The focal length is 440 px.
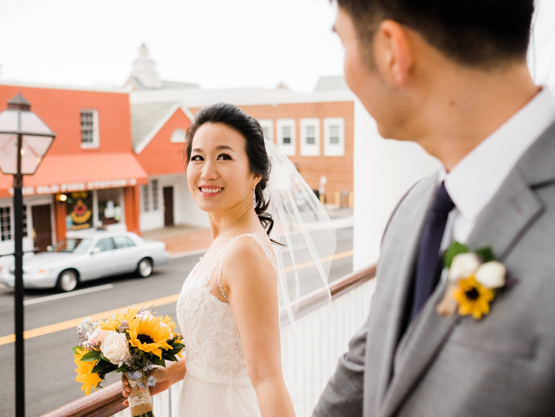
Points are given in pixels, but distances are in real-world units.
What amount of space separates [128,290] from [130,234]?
139cm

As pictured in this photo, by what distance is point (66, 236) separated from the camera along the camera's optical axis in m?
10.9

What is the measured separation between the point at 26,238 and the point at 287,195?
39.7 ft

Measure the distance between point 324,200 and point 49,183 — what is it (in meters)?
12.0

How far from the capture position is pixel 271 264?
1499 mm

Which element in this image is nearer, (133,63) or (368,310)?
(368,310)

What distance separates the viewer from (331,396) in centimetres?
92

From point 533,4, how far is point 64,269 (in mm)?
9909

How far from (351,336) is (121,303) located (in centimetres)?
653

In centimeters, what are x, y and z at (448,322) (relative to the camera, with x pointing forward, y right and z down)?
(59, 23, 15)

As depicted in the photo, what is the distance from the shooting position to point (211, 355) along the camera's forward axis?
1.58 meters

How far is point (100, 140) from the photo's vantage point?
13436mm

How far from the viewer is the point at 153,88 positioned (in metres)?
36.9

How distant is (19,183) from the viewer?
341 cm

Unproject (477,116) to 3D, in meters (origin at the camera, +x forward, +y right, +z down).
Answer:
(0.62, 0.28, -0.13)

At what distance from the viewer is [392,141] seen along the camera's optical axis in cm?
380

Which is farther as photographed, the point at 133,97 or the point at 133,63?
the point at 133,63

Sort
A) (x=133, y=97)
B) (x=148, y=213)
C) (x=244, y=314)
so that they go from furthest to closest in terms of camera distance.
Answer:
(x=133, y=97) > (x=148, y=213) > (x=244, y=314)

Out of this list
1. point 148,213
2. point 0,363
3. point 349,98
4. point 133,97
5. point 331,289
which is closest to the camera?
point 331,289

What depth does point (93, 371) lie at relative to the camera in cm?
142

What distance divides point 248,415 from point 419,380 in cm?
112

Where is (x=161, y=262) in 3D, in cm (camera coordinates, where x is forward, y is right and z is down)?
(1061, -276, 128)

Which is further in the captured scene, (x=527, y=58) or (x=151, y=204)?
(x=151, y=204)
